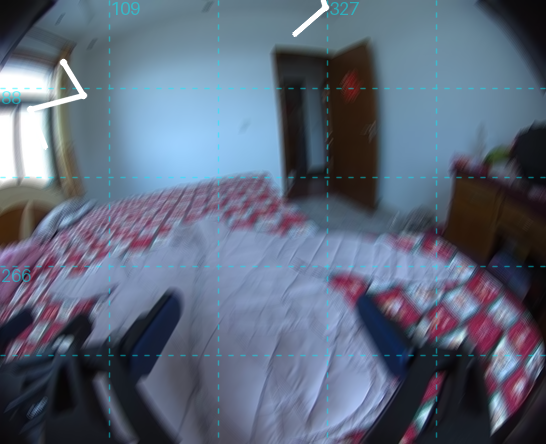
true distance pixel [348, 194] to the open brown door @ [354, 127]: 0.89 meters
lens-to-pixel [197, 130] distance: 2.10 meters
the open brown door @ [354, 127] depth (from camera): 2.05 meters
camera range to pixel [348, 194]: 2.57 meters
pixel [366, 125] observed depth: 1.84 meters
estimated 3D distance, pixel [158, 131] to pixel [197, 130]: 0.47 meters
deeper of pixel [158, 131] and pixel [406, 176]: pixel [158, 131]
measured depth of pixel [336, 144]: 2.55 meters
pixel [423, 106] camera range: 1.13 meters
